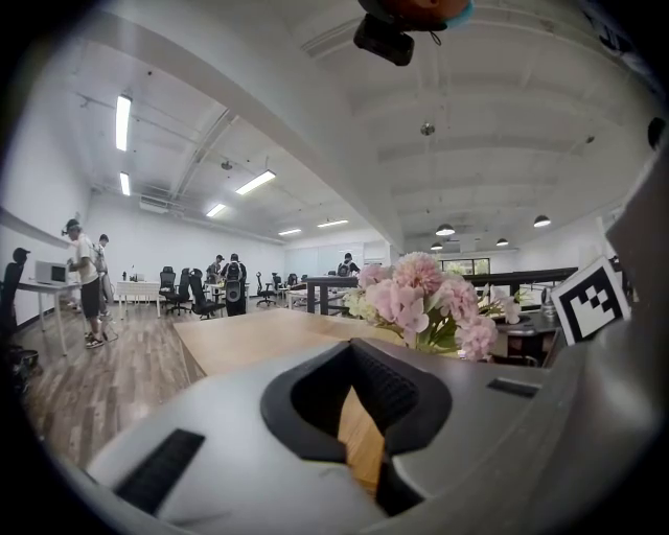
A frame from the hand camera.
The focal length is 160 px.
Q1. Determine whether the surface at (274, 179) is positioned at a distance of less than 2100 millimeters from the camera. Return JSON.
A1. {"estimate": false}

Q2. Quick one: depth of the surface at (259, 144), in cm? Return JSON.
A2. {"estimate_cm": 220.3}

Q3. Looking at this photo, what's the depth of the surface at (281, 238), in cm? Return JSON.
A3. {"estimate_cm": 558.2}

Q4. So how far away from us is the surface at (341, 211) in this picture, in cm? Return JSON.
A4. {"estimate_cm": 521.2}

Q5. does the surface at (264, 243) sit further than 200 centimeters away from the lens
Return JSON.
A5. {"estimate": true}

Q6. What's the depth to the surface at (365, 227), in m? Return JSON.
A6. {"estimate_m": 5.056}

